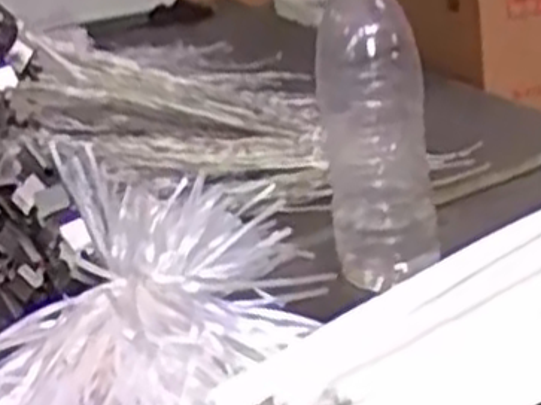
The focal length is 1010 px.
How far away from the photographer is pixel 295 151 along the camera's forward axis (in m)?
1.358

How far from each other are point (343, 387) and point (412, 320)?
100 millimetres

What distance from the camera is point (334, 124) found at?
1.072 m

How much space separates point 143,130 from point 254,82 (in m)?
0.634

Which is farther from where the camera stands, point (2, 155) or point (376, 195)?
point (2, 155)

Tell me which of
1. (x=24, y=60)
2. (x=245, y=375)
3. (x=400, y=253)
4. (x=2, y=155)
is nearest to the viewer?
(x=245, y=375)

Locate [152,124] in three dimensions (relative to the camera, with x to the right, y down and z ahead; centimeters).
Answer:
(-15.8, -10.5, 136.1)

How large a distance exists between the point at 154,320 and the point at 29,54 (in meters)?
0.564

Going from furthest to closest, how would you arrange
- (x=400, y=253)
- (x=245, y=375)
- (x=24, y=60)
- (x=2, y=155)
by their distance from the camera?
(x=24, y=60) > (x=2, y=155) > (x=400, y=253) > (x=245, y=375)

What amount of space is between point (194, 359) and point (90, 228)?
0.275 metres

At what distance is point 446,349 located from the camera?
843mm

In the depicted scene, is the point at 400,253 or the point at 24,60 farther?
the point at 24,60

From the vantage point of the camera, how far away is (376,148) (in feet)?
3.260

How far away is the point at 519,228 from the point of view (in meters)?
0.975

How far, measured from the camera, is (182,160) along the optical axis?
126.2 cm

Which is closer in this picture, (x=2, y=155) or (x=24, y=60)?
(x=2, y=155)

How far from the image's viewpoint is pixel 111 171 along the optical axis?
1.225m

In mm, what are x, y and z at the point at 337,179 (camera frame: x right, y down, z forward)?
(72, -25, 1080)

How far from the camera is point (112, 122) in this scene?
135.4 cm

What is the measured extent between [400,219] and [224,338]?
0.760 feet

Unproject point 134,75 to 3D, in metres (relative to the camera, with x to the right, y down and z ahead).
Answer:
(-0.179, -0.168, 1.340)

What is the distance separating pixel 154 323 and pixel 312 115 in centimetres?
73.9

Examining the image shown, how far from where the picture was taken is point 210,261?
1057 mm
